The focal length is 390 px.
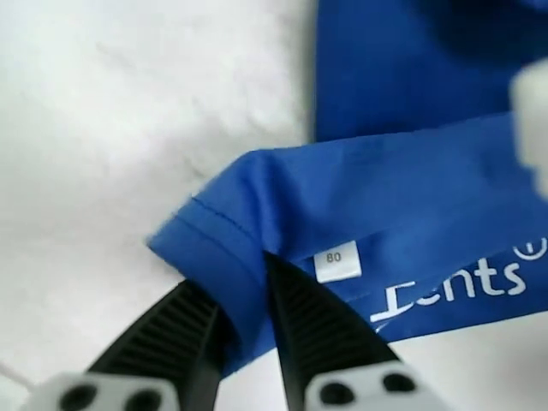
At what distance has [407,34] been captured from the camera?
13.6cm

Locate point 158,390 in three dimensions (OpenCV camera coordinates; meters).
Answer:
(-0.022, 0.035, 0.073)

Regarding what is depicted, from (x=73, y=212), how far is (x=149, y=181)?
0.037 metres

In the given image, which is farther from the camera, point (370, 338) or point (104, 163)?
point (104, 163)

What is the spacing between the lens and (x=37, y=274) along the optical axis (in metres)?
0.177

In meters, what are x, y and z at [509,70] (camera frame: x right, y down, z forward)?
(0.085, -0.049, 0.140)

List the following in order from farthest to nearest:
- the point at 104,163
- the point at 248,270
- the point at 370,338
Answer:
the point at 104,163 → the point at 248,270 → the point at 370,338

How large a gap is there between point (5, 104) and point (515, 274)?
0.718 ft

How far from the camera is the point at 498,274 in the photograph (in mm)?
168

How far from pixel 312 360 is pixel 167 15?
0.120 metres

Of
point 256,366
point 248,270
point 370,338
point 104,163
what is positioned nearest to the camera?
point 370,338

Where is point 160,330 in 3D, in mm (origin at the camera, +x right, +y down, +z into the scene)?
(-27, 30, 94)

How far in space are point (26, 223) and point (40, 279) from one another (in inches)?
1.11

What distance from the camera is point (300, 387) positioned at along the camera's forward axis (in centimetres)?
8.0

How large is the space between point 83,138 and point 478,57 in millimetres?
151

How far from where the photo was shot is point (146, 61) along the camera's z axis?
0.461ft

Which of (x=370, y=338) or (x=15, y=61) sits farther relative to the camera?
(x=15, y=61)

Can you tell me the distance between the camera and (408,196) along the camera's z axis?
0.145 metres

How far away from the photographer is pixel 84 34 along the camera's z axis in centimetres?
13.7

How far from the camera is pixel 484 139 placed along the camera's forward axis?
14.3cm

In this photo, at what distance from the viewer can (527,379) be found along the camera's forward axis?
0.197 metres

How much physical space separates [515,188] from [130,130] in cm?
15.0

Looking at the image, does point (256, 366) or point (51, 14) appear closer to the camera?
point (51, 14)
